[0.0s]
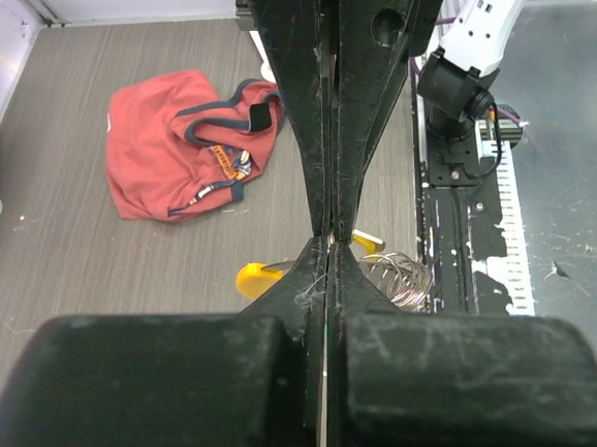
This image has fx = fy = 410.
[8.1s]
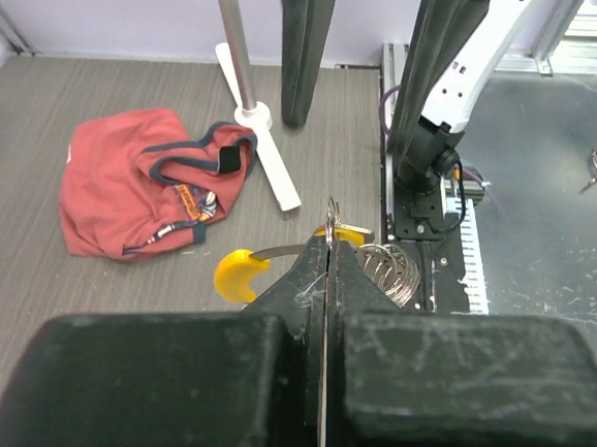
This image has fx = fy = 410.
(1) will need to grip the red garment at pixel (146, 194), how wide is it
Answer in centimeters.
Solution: 25.9 cm
